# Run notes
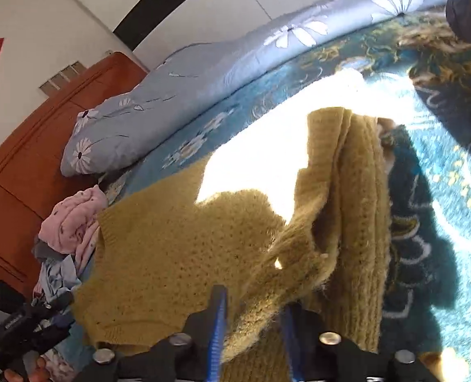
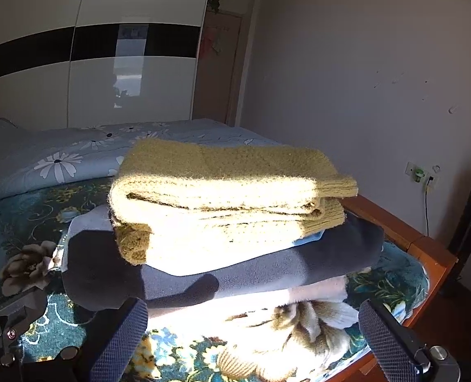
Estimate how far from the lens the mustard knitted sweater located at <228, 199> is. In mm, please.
234mm
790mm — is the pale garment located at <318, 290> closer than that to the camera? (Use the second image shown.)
Yep
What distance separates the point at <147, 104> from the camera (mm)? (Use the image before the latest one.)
1051mm
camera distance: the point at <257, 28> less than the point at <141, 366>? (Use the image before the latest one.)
Nope
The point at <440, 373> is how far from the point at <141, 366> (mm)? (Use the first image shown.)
132mm
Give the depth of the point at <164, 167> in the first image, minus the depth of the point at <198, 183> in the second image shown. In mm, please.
389mm
